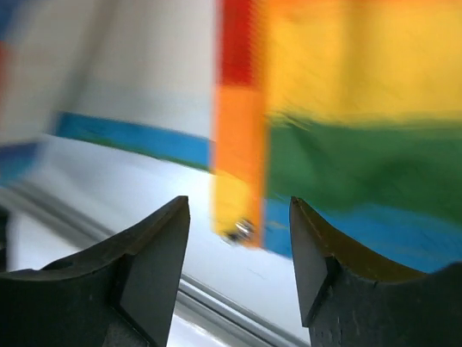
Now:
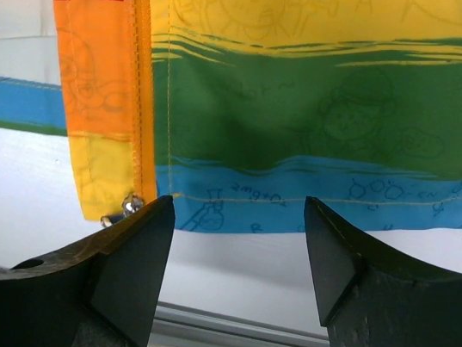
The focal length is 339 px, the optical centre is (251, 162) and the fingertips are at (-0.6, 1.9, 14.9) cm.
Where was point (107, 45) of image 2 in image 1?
[241, 117]
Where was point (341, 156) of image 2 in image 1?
[407, 207]
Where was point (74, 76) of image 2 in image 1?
[221, 136]
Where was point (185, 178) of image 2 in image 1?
[280, 210]
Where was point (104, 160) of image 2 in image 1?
[229, 191]
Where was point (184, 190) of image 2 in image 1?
[278, 220]
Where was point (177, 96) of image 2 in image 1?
[280, 152]
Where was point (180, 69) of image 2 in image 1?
[283, 134]
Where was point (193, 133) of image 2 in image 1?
[289, 179]
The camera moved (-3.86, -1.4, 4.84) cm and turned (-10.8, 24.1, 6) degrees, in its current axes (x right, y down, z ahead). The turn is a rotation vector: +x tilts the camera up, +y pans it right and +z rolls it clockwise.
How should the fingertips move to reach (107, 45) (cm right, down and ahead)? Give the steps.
In image 1: (241, 117)
Lens distortion: small
With the camera's turn undone = (241, 117) rotated by (10.8, -24.1, -6) degrees = (73, 49)
Shift in x = 73 - 107 = -34 px
Pixels from centre = 73 - 251 = -178 px
Depth = (focal length * move right - pixels from centre * move ahead) / shift = (339 * (-3.86) - (-178) * 4.84) / (-34) = (-1308.54 - (-861.52)) / (-34) = -447.02 / (-34) = 13.1 cm
Right of the camera = (x - centre x) * depth / focal length = (107 - 251) * 13.1 / 339 = -5.6 cm
Down from the camera = (y - centre y) * depth / focal length = (45 - 162) * 13.1 / 339 = -4.5 cm
Offset = (right, down, depth) - fingertips = (-5.6, -4.5, 13.1) - (-0.6, 1.9, 14.9) = (-5.0, -6.4, -1.8) cm
Would the fingertips close on that exact spot? no
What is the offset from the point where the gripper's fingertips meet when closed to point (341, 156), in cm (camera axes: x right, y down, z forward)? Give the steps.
In image 1: (407, 207)
Lens distortion: small
With the camera's turn undone = (407, 207) rotated by (10.8, -24.1, -6) degrees = (254, 133)
Shift in x = 254 - 341 = -87 px
Pixels from centre = 254 - 251 = 3 px
Depth = (focal length * move right - pixels from centre * move ahead) / shift = (339 * (-3.86) - 3 * 4.84) / (-87) = (-1308.54 - 14.52) / (-87) = -1323.06 / (-87) = 15.2 cm
Right of the camera = (x - centre x) * depth / focal length = (341 - 251) * 15.2 / 339 = 4.0 cm
Down from the camera = (y - centre y) * depth / focal length = (156 - 162) * 15.2 / 339 = -0.3 cm
Offset = (right, down, depth) - fingertips = (4.0, -0.3, 15.2) - (-0.6, 1.9, 14.9) = (4.6, -2.2, 0.3) cm
Would the fingertips close on that exact spot? no
